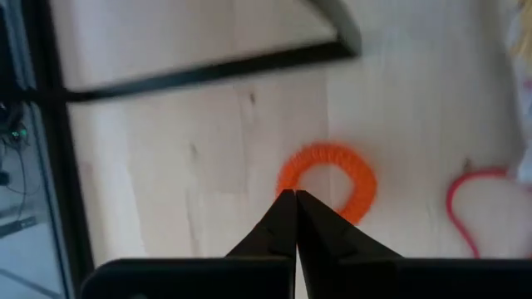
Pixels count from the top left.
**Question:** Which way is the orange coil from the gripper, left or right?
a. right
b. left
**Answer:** a. right

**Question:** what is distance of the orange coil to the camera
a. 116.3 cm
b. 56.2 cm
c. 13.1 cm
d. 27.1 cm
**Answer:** c. 13.1 cm

